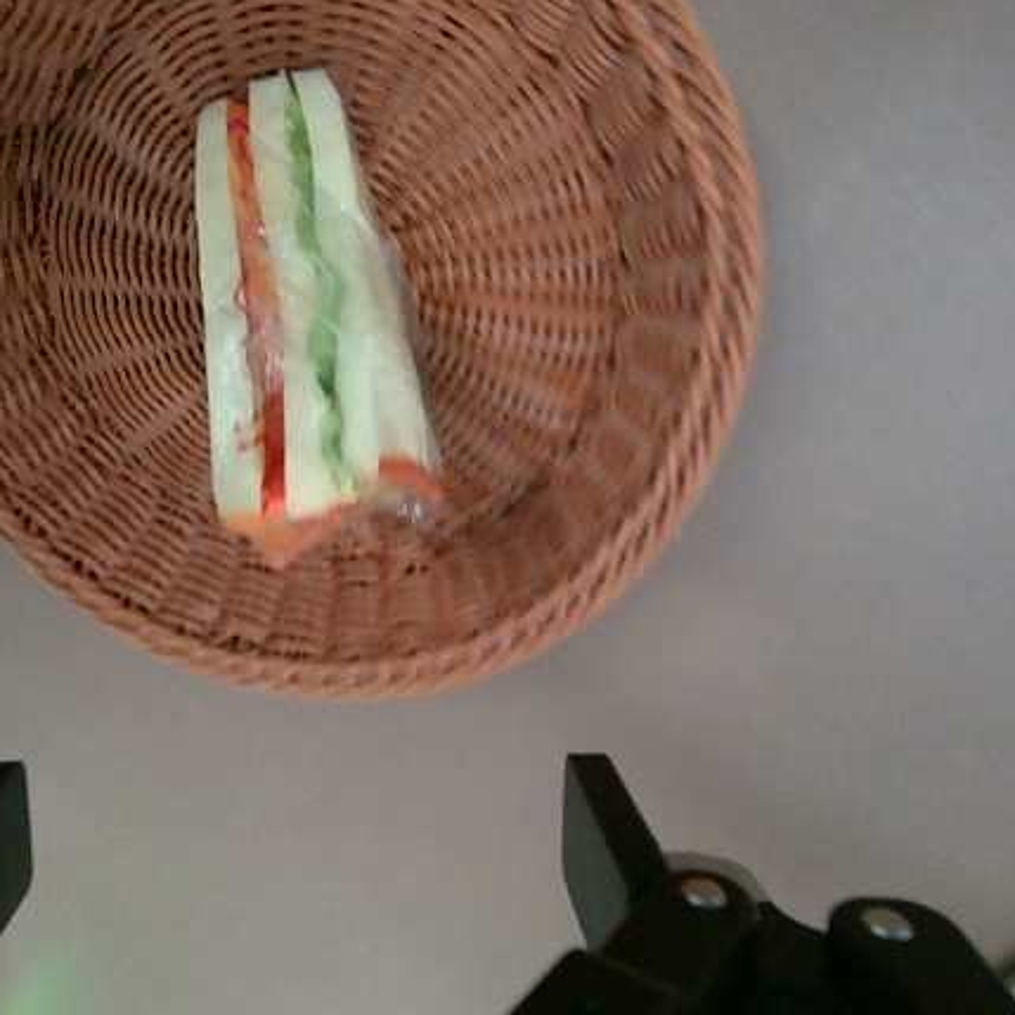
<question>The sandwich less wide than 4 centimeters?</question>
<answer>no</answer>
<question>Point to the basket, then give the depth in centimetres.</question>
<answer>(609, 233), 31.2 centimeters</answer>
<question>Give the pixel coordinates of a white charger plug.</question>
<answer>not in view</answer>
